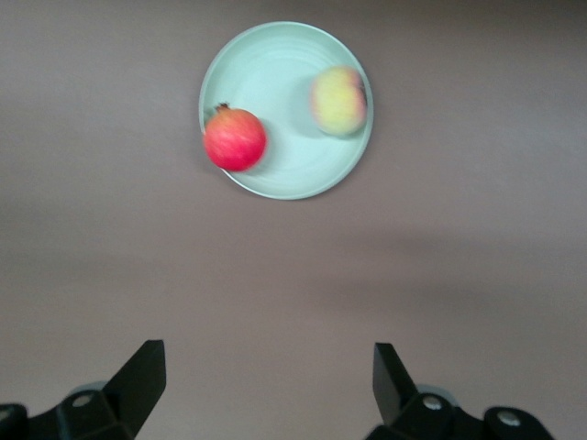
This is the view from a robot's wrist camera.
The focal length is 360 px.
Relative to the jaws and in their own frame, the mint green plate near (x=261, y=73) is 32 mm left, 222 mm up and 344 mm forward.
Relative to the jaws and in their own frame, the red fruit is 59 mm left, 128 mm up and 278 mm forward.
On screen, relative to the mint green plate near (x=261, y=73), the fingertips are lower.
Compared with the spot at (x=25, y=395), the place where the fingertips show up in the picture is higher.
